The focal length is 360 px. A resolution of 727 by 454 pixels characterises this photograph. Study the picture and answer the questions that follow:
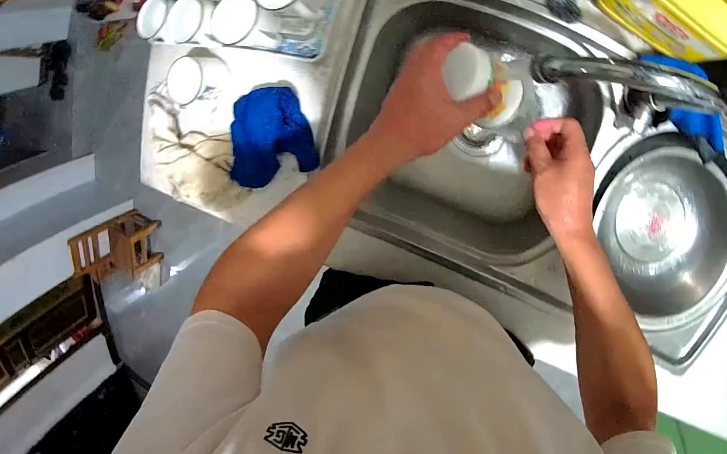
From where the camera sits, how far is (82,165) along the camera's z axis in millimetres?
1494

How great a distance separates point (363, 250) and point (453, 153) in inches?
9.77

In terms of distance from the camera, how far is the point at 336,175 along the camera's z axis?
0.335 m

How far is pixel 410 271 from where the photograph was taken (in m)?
0.546

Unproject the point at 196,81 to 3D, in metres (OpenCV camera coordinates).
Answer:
(-0.254, -0.232, 0.483)

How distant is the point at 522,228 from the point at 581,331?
304 millimetres

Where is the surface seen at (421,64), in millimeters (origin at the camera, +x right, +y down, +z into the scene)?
(60, -173, 349)

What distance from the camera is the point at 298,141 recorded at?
53.0 cm

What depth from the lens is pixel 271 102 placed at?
0.491 m

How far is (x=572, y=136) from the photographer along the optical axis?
32.7cm

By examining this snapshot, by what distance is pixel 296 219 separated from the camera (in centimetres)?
31.4

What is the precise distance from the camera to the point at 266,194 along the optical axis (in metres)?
0.595

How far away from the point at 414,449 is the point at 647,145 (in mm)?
476

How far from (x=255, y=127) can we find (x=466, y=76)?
30.8cm

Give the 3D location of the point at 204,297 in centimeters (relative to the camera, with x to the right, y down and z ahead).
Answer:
(-14.3, 6.0, 29.5)

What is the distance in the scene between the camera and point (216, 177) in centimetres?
58.0
